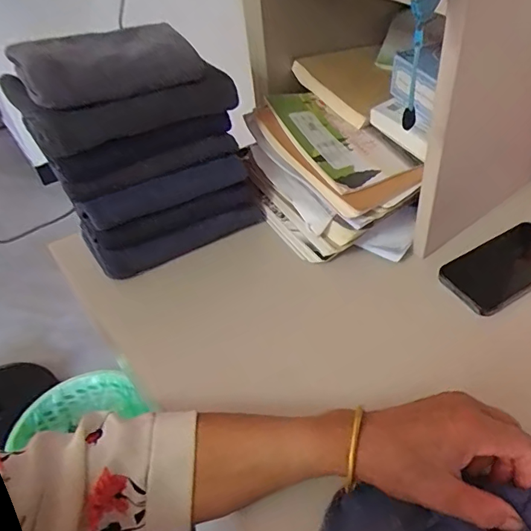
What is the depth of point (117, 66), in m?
0.42
